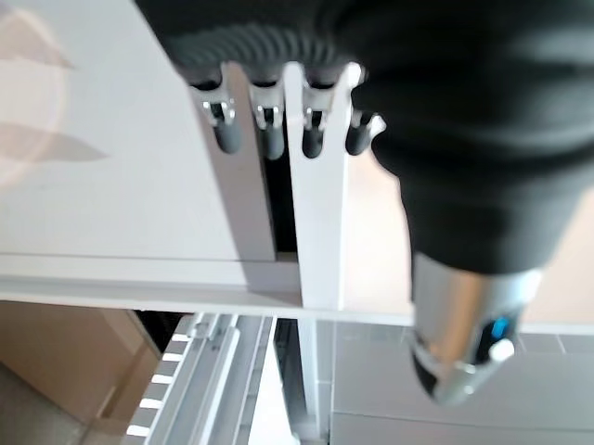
The distance between the lens and the spot at (314, 169) is 25.6 cm.
Measured from the camera, the spot at (245, 375) is 44.8 cm away.
The 3D distance between the spot at (204, 367) and the spot at (175, 300) comes to 12.9 cm.
Between the spot at (245, 375) and the spot at (74, 24), the distance is 44.6 cm.
In this photo, of the spot at (74, 24) and the spot at (204, 367), the one closer to the camera is the spot at (74, 24).
The spot at (15, 145) and the spot at (386, 142) are 38.3 cm apart.
Between the spot at (386, 142) and the spot at (175, 300), the lens is nearest to the spot at (386, 142).
